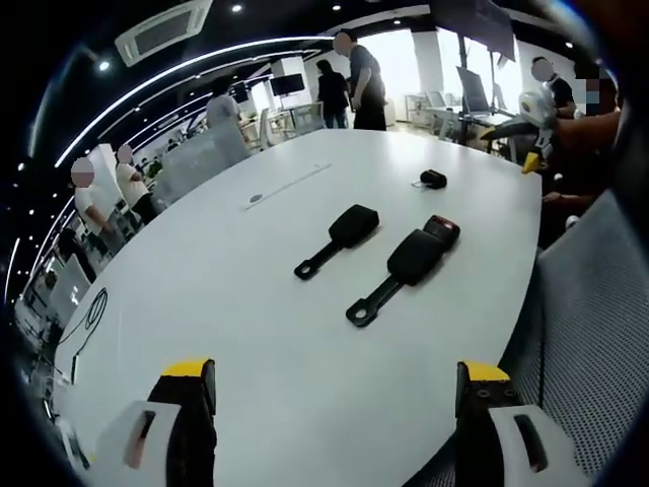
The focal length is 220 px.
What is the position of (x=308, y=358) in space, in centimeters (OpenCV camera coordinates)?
(-2.9, 11.0, 21.9)

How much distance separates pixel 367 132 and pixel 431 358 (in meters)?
0.927

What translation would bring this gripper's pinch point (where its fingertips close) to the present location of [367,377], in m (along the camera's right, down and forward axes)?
(0.030, 0.062, 0.078)

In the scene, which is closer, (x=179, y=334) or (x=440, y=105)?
(x=179, y=334)

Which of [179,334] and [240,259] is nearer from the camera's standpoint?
[179,334]

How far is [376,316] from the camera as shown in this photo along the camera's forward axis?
0.242 meters

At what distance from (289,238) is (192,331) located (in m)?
0.230

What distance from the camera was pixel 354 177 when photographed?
50.2 cm

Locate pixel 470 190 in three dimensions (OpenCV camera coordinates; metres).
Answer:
(0.300, -0.152, 0.391)

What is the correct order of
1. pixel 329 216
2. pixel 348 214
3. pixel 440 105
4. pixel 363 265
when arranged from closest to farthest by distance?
1. pixel 363 265
2. pixel 348 214
3. pixel 329 216
4. pixel 440 105

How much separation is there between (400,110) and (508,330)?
484.4 centimetres

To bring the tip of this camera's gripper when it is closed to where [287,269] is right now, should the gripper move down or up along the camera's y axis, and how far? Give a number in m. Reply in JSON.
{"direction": "up", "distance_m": 0.043}

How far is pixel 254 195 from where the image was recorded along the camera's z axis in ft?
1.784

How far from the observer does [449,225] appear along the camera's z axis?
281mm

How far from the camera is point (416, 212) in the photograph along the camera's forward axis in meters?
0.363

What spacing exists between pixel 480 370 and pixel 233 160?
1.175 m

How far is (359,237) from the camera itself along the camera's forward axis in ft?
1.088

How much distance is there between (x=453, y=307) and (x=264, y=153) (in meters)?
0.972

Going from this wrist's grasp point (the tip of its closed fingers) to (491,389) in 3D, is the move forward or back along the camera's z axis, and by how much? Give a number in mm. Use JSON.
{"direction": "back", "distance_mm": 54}

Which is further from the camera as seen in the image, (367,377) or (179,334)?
(179,334)

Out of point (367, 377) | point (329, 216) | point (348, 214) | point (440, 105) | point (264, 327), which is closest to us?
point (367, 377)

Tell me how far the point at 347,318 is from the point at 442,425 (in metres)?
0.163

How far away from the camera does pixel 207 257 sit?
1.275 ft

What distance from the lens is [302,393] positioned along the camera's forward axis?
0.192 metres

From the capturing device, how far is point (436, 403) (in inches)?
6.21

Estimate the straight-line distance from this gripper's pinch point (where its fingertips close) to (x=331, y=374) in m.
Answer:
0.107

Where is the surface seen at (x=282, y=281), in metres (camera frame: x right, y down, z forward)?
(-0.076, 0.033, 0.306)
